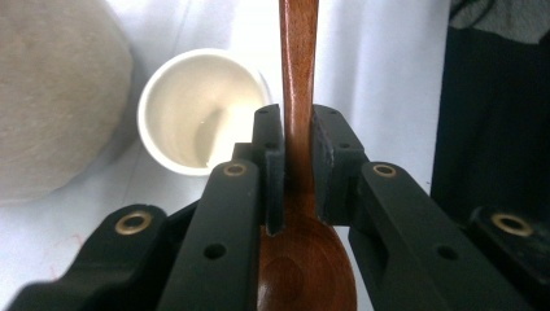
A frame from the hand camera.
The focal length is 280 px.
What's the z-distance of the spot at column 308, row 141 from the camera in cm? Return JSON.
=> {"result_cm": 10.5}
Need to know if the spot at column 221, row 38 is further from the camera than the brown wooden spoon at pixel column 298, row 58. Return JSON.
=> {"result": true}
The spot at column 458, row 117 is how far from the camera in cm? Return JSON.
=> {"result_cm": 26.9}
